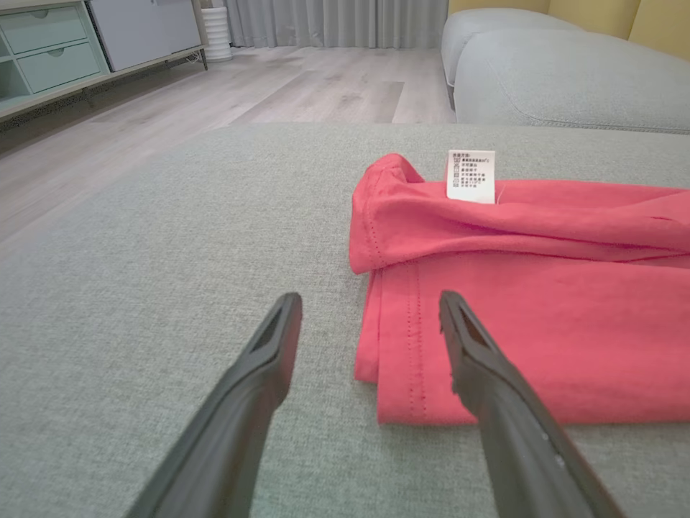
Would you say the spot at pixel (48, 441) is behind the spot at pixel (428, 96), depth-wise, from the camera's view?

no

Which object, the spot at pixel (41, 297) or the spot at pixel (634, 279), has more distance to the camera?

spot at pixel (41, 297)

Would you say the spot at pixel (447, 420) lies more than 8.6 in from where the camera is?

no

